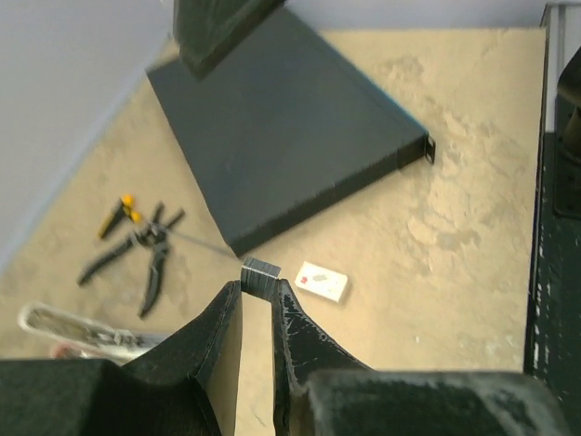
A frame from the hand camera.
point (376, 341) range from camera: 0.422 metres
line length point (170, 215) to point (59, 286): 0.186 metres
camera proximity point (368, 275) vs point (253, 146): point (368, 275)
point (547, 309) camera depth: 0.399 metres
